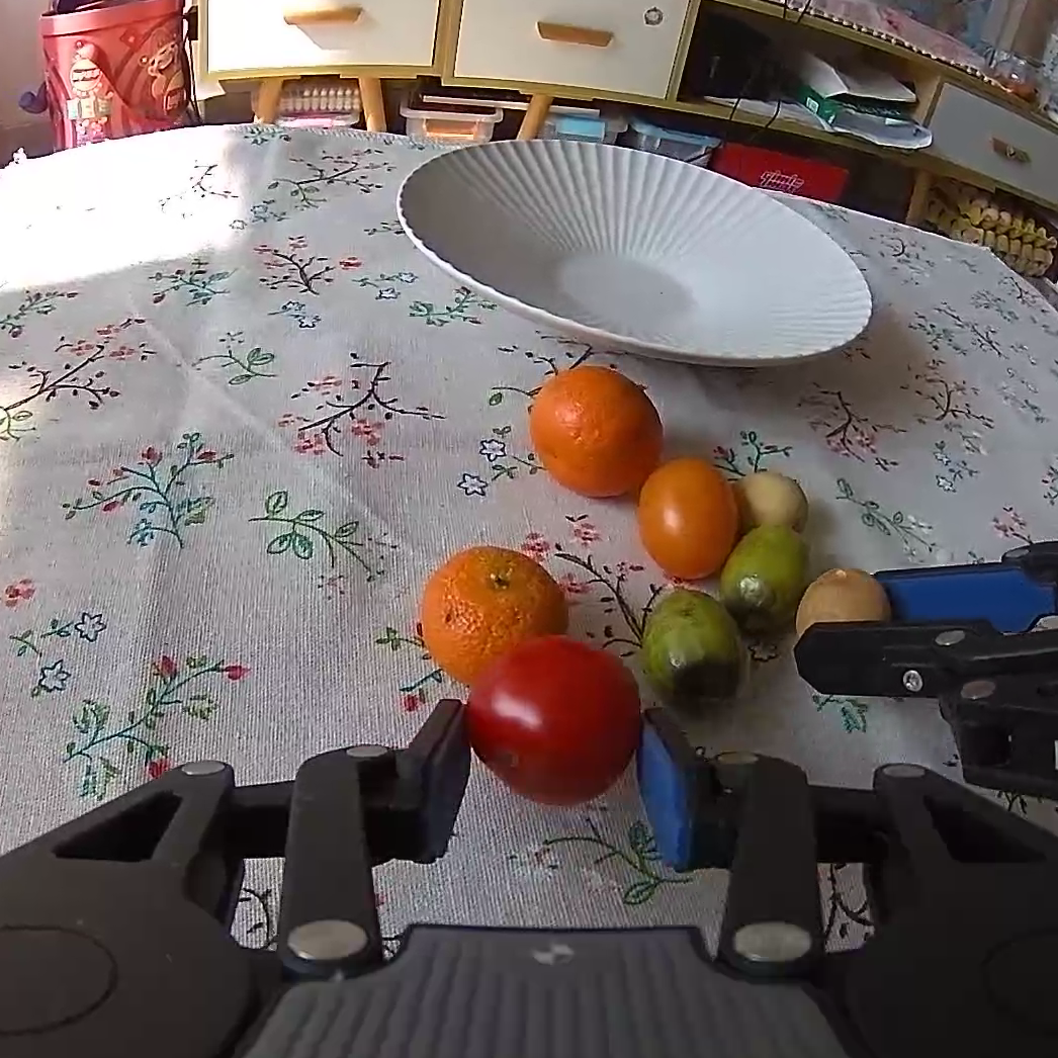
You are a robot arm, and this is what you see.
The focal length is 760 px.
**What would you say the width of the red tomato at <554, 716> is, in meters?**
Approx. 0.033 m

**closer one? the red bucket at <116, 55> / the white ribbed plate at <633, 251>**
The white ribbed plate

